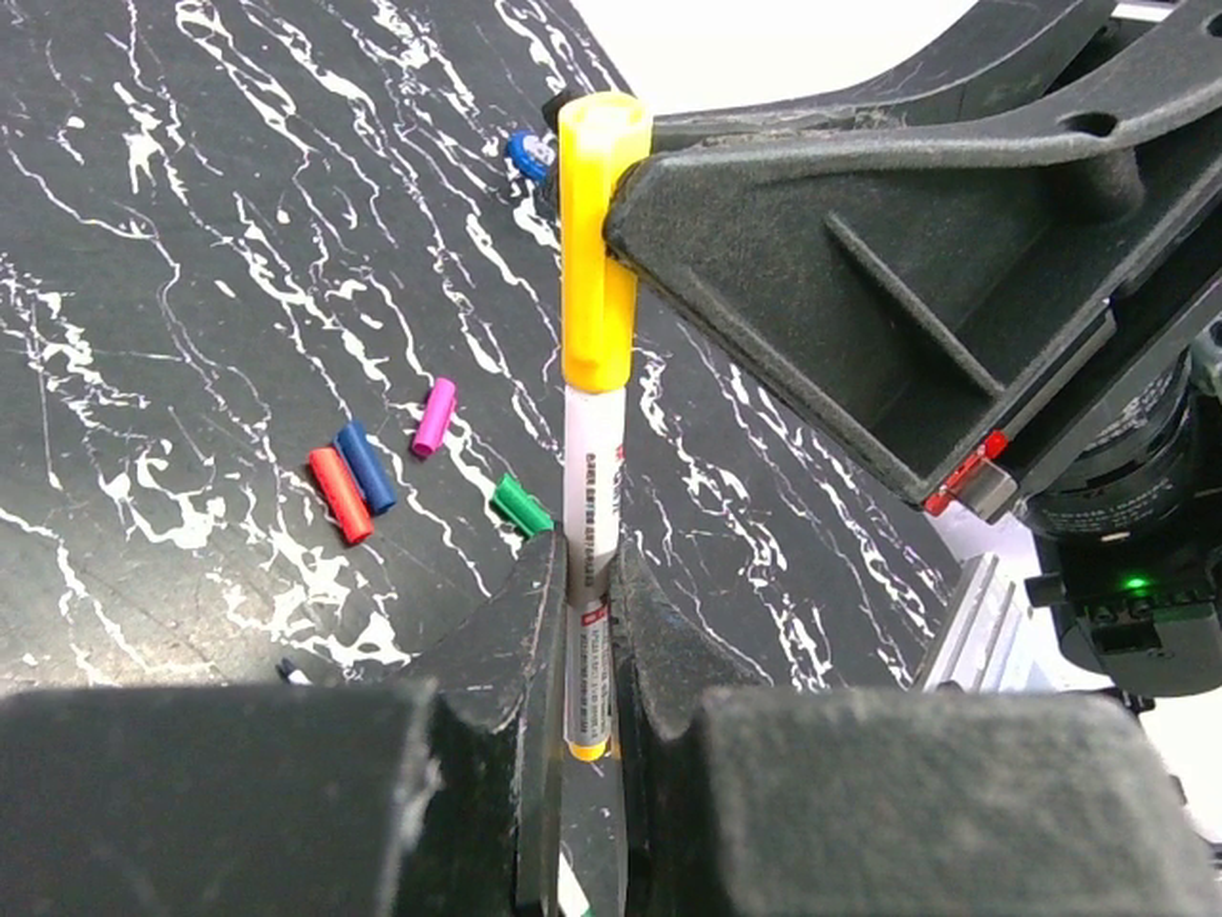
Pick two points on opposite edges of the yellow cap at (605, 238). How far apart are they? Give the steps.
Real span ≈ 4.2 cm
Endpoints: (605, 92), (605, 390)
Span in the image = 390 - 92 = 298 px
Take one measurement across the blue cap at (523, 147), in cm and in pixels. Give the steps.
Real span ≈ 3.3 cm
Endpoints: (511, 135), (546, 170)
Span in the image = √((546 - 511)² + (170 - 135)²) = 49 px
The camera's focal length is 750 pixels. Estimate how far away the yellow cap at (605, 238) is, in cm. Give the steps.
Depth = focal length · real span / span in the image = 750 · 4.2 / 298 = 10.6 cm
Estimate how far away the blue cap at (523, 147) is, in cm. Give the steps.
Depth = focal length · real span / span in the image = 750 · 3.3 / 49 = 50.5 cm
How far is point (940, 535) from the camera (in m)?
0.702
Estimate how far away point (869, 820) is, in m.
0.030
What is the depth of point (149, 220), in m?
0.328
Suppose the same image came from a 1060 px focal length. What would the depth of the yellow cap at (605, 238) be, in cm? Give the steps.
Depth = focal length · real span / span in the image = 1060 · 4.2 / 298 = 14.9 cm
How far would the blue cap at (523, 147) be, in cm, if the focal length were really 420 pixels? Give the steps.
Depth = focal length · real span / span in the image = 420 · 3.3 / 49 = 28.3 cm
